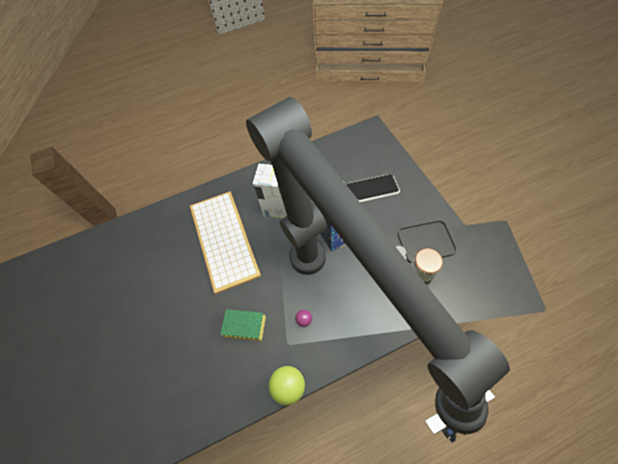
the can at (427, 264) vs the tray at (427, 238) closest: can
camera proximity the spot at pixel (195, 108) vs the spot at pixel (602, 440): spot at pixel (602, 440)
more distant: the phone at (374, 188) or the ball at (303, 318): phone
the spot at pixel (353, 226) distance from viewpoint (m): 0.530
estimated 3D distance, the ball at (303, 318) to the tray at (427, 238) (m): 0.416
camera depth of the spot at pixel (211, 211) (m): 1.060
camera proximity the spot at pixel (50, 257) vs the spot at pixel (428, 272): spot at pixel (428, 272)
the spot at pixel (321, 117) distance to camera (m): 2.457
